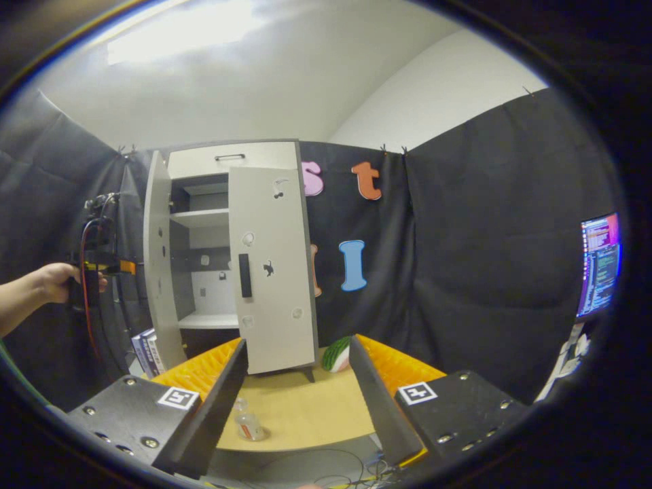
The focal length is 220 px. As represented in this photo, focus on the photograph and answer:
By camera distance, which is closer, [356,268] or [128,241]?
[128,241]

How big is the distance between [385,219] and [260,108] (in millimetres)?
1941

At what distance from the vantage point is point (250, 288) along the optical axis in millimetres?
610

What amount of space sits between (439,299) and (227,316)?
1.16m

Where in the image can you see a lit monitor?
(598,265)

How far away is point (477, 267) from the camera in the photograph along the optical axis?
95.8cm

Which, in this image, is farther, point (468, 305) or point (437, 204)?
point (437, 204)

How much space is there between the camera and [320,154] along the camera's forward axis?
1220 millimetres

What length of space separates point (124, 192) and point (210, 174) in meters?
0.63

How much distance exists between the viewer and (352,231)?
1.24m

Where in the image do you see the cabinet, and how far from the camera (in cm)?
(229,156), 70.0 cm

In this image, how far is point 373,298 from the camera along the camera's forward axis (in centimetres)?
126.3

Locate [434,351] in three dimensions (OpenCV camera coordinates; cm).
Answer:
(72.5, 75.6, 112.1)

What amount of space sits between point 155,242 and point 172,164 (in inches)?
15.52

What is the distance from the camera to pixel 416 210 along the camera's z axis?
135.1 centimetres

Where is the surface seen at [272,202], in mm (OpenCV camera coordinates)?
(-174, -159, 684)

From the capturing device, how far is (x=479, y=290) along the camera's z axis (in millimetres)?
932

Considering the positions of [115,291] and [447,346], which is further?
[447,346]

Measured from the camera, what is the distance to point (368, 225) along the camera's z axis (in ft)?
4.20

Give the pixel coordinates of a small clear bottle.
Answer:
(247,424)

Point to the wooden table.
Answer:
(301, 407)
